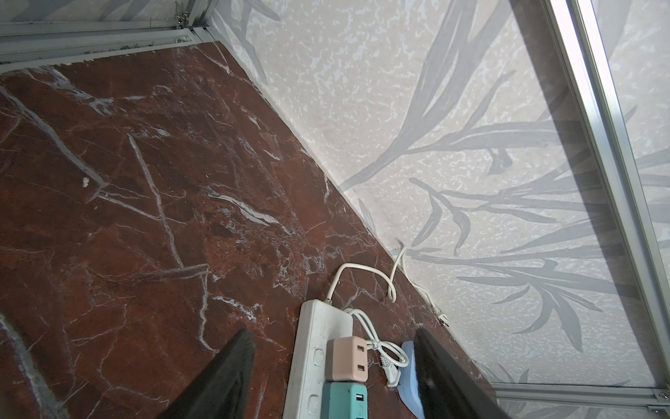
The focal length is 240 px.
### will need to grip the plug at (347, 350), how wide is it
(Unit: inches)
approximately 1.9 in

